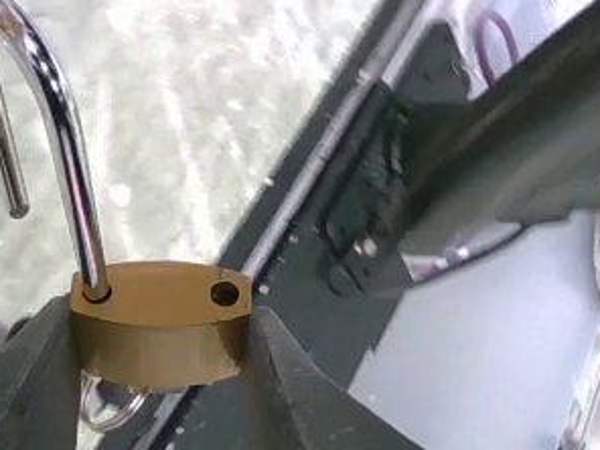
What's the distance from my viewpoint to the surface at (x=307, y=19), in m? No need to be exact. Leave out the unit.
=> 0.47
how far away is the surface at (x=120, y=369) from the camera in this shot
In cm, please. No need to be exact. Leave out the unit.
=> 13
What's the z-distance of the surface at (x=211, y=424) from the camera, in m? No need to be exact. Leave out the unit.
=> 0.42
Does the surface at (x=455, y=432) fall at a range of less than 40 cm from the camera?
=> No
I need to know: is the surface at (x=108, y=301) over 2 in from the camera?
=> Yes
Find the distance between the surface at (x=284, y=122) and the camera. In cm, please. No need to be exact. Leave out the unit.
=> 46
